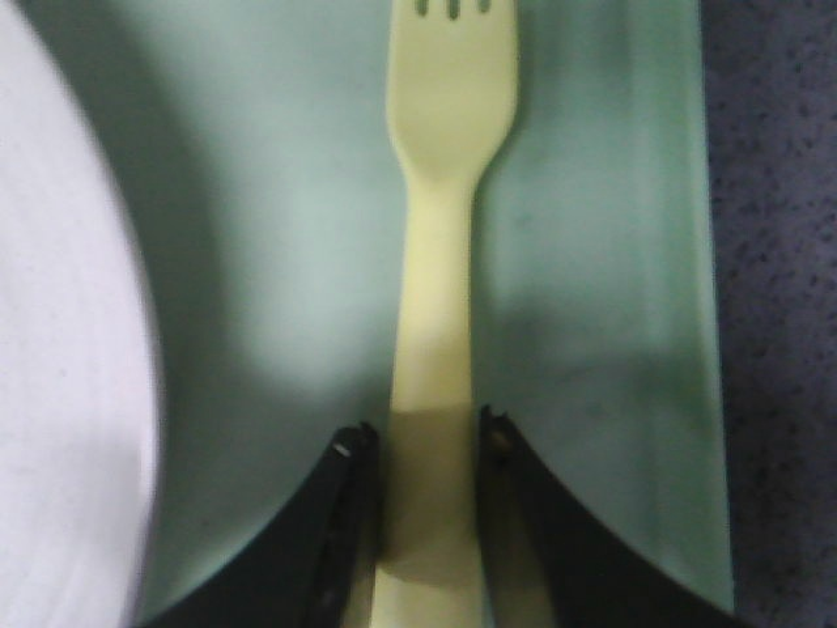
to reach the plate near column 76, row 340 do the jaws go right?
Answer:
no
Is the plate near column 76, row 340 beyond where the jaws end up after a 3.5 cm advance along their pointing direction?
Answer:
no
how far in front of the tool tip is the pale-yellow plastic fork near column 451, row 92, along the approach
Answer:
32 mm
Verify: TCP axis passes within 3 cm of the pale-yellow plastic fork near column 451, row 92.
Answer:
no
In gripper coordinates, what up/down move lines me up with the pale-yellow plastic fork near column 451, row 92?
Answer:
up: 64 mm
